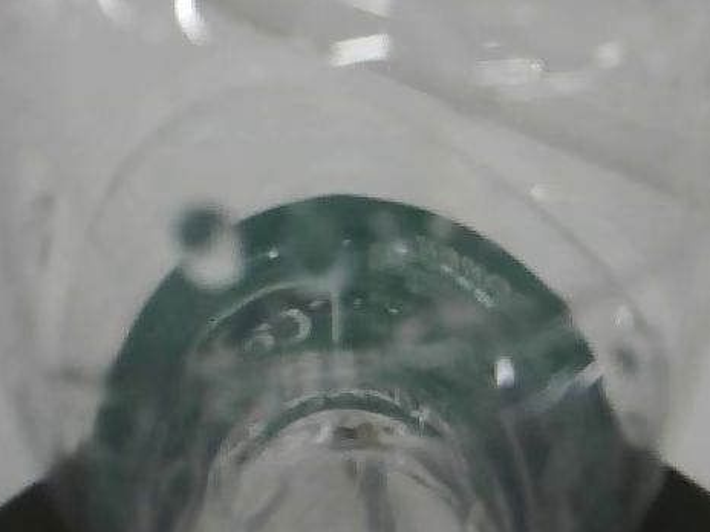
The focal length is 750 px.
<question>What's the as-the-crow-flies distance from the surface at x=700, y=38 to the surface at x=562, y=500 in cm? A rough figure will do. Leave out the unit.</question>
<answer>39</answer>
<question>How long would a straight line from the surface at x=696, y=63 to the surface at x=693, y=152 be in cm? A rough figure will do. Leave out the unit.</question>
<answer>6</answer>
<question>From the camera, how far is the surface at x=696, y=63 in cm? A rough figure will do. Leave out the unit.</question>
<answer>42</answer>
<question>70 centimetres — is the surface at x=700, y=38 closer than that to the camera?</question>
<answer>Yes.</answer>
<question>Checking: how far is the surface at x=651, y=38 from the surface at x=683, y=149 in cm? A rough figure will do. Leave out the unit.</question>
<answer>8</answer>
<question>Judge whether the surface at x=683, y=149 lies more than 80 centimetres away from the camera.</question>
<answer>No.</answer>
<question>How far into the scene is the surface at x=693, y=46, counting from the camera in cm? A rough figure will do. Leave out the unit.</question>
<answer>41</answer>
